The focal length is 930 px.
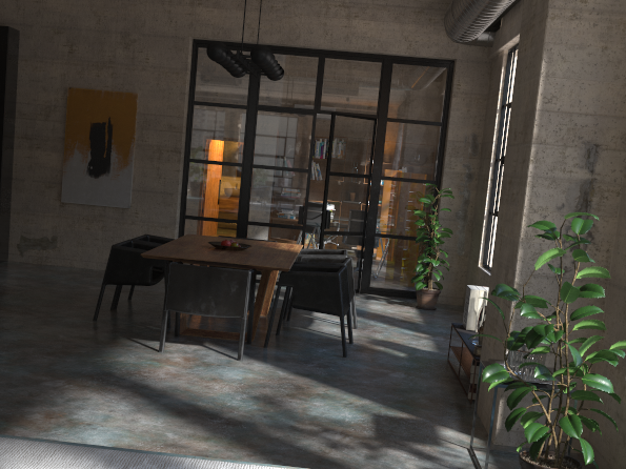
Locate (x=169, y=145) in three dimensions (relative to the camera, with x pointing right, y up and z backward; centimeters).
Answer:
(-187, 116, -1219)

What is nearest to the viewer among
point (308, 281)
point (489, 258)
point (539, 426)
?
point (539, 426)

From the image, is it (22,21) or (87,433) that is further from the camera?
(22,21)

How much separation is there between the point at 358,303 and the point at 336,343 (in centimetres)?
276

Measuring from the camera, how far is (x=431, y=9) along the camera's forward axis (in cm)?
1195

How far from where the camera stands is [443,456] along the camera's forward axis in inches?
218

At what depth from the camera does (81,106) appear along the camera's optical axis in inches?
479

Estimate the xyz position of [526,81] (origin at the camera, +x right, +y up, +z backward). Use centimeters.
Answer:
(138, 99, -616)

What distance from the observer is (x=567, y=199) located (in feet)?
19.0

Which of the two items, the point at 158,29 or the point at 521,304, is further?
the point at 158,29

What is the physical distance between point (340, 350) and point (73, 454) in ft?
16.6

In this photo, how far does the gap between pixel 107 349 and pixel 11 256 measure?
5.41 metres

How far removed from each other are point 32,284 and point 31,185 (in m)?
2.18

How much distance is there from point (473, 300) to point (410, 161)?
450cm

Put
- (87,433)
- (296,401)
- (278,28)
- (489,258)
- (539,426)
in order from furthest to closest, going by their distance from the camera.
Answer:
(278,28), (489,258), (296,401), (87,433), (539,426)

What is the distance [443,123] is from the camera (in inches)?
483

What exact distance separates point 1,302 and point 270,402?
13.3ft

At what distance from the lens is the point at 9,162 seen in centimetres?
1216

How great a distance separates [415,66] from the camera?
1224cm

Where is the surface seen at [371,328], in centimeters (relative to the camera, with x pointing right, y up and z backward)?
(62, -99, -980)

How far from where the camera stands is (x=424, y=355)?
8.59 meters

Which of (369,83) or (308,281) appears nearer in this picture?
(308,281)

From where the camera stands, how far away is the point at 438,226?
37.7 feet
